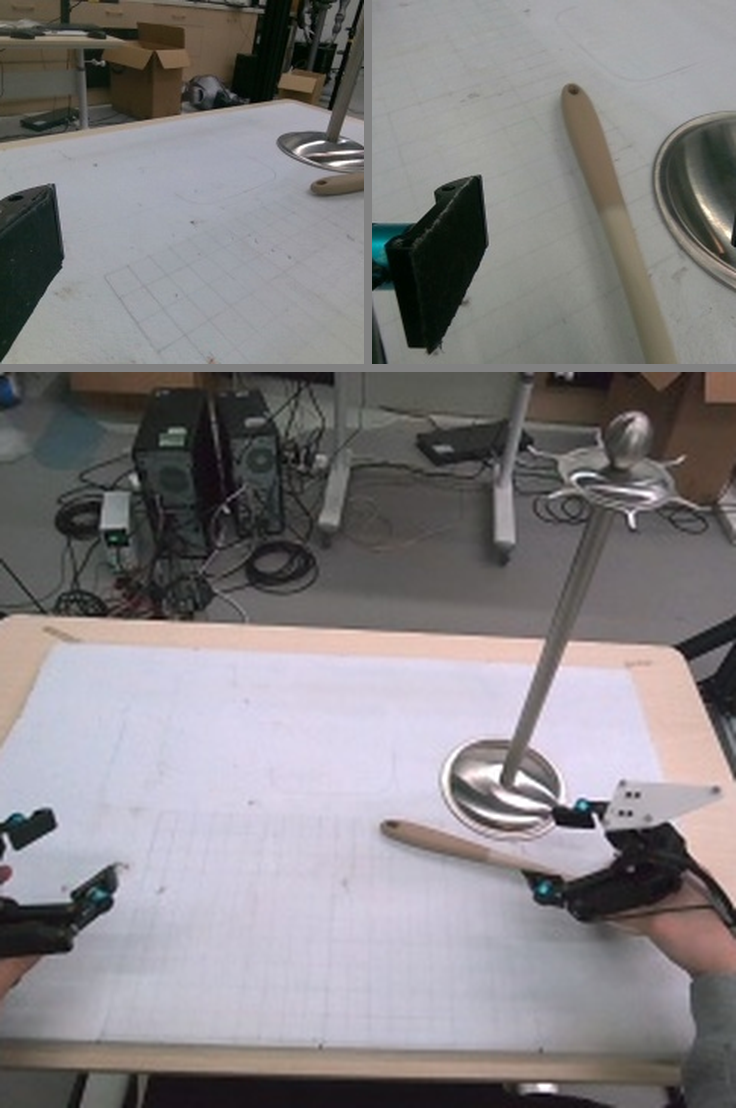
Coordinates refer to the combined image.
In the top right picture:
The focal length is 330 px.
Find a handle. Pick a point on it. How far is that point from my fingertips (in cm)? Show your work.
Where the fingertips would meet: pixel (601, 206), depth ≈ 11.2 cm
Handle: pixel (598, 175), depth ≈ 20.3 cm
Ahead = object depth - fingertip depth = 20.3 - 11.2 = 9.1 cm
Right of the fingertips ≈ 0.6 cm
Down from the fingertips ≈ -1.3 cm
Straight-line distance = √(ahead² + right² + down²) = √(9.1² + 0.6² + (-1.3)²) = 9.2 cm
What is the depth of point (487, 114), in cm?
24.8
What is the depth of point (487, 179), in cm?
21.1
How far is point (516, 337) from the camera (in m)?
0.154
